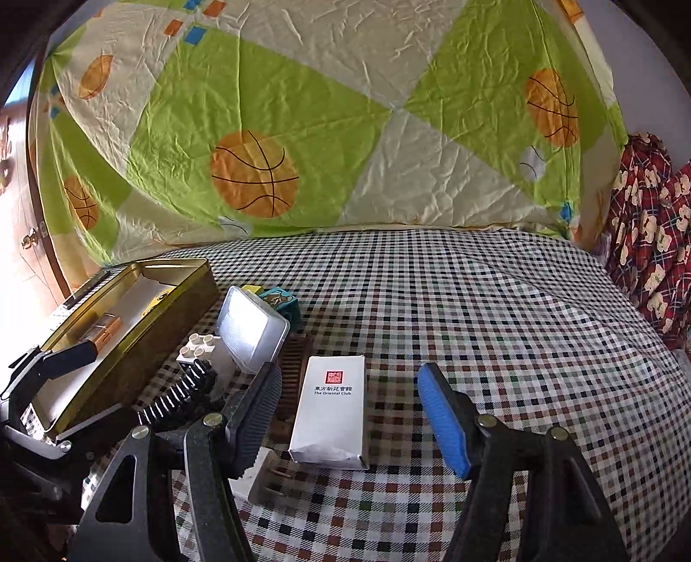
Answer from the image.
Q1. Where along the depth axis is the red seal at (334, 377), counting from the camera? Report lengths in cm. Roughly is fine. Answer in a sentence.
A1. Looking through the camera, the red seal at (334, 377) is about 17 centimetres away.

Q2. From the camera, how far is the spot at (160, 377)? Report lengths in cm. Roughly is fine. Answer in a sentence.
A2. The spot at (160, 377) appears at a camera distance of 20 centimetres.

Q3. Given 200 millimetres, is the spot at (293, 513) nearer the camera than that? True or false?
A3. True.

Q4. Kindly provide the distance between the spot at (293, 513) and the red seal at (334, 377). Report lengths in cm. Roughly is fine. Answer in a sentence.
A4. A straight line from the spot at (293, 513) to the red seal at (334, 377) would be 9 centimetres long.

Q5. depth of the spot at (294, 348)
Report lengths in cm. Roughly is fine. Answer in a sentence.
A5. The distance between the lens and the spot at (294, 348) is 21 centimetres.

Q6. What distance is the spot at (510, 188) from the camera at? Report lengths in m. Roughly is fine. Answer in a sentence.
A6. The range from the camera to the spot at (510, 188) is 0.37 metres.

